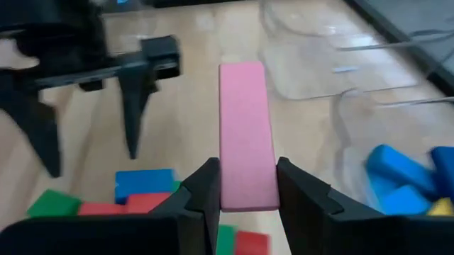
**Question:** Set the gripper width for the long pink block: how wide is it?
**Answer:** about 24 mm

**Question:** So how far away from us is the long pink block in this picture?
**Answer:** about 107 mm

